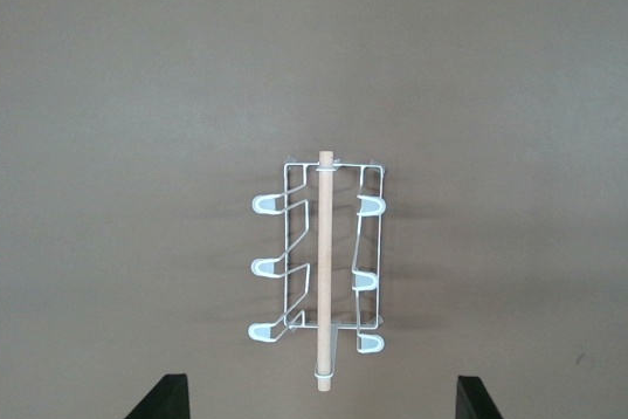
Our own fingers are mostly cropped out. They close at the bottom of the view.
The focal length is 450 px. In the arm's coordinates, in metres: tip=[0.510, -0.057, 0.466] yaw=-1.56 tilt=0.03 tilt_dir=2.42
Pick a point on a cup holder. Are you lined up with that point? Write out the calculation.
Cup holder: at (323, 262)
Where the gripper would land: (350, 239)
Error right in the picture ≈ -0.024 m
Error up in the picture ≈ 0.000 m
Picture right, in the arm's axes = (cos(yaw), sin(yaw)) = (cos(-1.56), sin(-1.56)) = (0.011, -1.000)
Picture up, in the arm's axes = (-sin(yaw), cos(yaw)) = (1.000, 0.011)
Move = error right × picture right + error up × picture up = -0.024 × (0.011, -1.000) + 0.000 × (1.000, 0.011) = (0.000, 0.024) m
New position = tip + move = (0.510, -0.057) + (0.000, 0.024) = (0.510, -0.033) m
Length of the move = √(0.000² + 0.024²) = 0.024 m
Lined up (within 0.02 m)? 0.024 ≥ 0.02, so no
